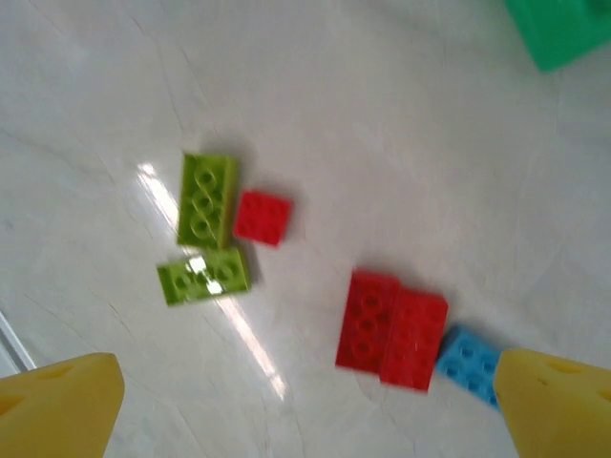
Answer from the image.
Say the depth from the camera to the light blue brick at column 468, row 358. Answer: 9.2 inches
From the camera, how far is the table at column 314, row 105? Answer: 9.8 inches
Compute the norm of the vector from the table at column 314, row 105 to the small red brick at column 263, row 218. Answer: 3.2 inches
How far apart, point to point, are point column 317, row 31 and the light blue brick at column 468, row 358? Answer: 9.0 inches
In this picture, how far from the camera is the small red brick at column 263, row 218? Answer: 9.6 inches
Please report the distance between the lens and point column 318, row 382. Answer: 10.9 inches
